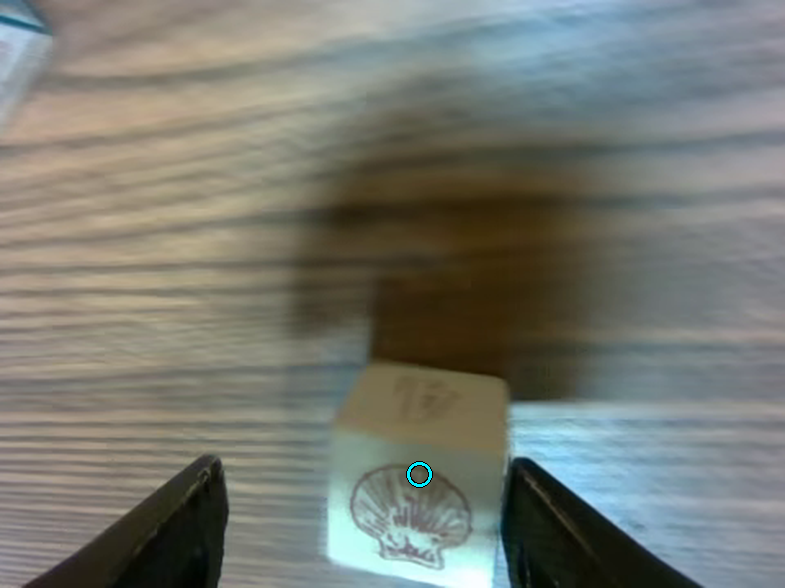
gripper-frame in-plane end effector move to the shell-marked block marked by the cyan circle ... Right by 1.0 cm, up by 0.6 cm.
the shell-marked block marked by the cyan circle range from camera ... 8.9 cm.
